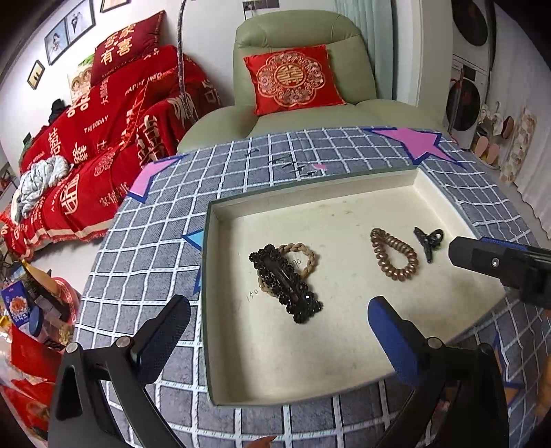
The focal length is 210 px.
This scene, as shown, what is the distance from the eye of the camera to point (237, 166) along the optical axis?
0.35 metres

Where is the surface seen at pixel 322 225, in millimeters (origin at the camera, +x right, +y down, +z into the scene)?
(50, -12, 238)

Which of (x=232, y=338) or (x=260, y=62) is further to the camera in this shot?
(x=260, y=62)

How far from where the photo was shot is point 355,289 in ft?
0.60

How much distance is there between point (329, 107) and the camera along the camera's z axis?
2.575 ft

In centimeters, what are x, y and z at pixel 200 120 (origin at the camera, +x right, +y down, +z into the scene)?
(-29.7, -44.5, 69.5)

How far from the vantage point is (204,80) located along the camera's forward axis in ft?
3.58

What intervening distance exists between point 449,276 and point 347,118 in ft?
2.35

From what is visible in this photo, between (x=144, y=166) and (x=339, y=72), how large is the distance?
103.7cm

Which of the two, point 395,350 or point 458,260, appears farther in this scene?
point 458,260

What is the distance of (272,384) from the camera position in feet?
0.46

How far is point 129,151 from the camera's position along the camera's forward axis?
0.77 m

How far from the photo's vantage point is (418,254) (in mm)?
195

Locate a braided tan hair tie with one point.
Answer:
[303, 253]

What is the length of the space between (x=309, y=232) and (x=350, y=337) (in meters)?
0.12

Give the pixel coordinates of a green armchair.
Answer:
(304, 30)

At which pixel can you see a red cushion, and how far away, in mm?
(291, 78), 765 mm

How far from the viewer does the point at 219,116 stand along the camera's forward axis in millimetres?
704

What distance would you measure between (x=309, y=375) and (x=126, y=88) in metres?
1.72

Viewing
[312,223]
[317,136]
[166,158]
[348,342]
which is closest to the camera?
[348,342]

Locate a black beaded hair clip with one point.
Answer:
[287, 284]
